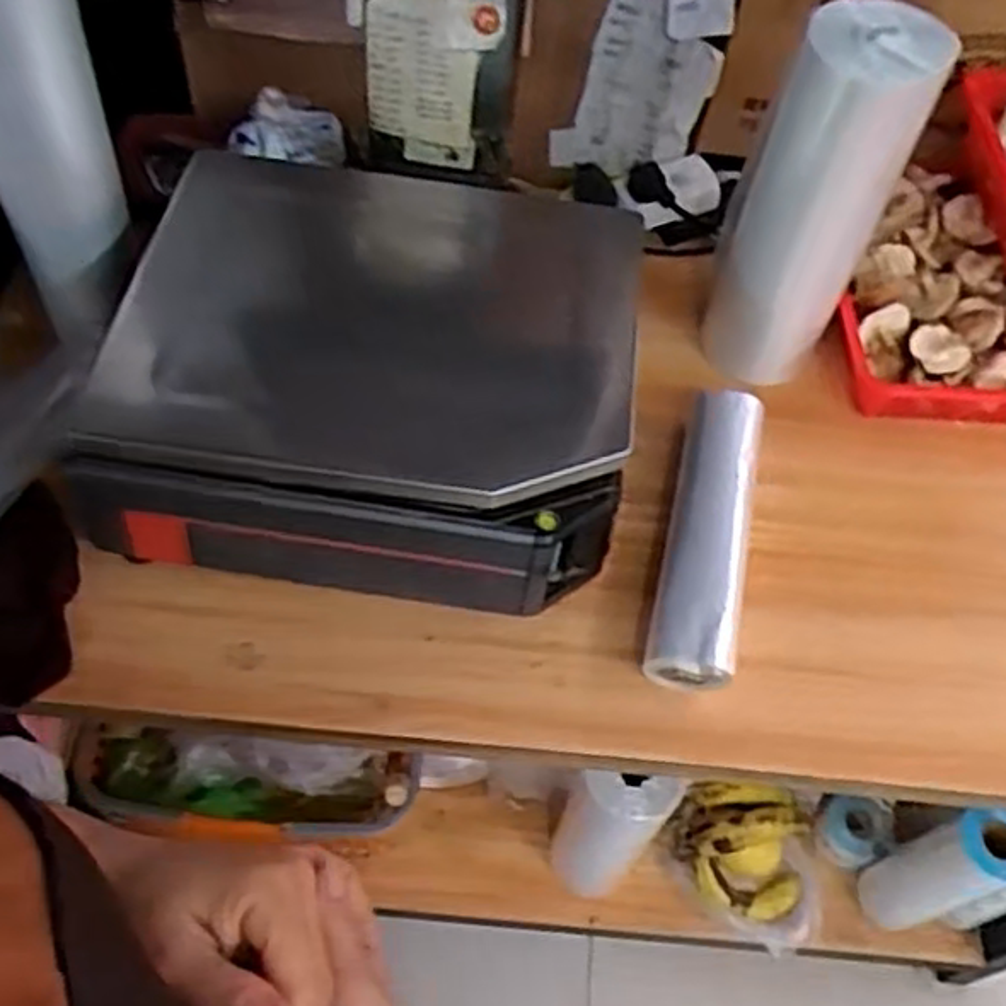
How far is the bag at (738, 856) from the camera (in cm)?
130.7
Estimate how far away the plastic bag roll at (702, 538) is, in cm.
79.3
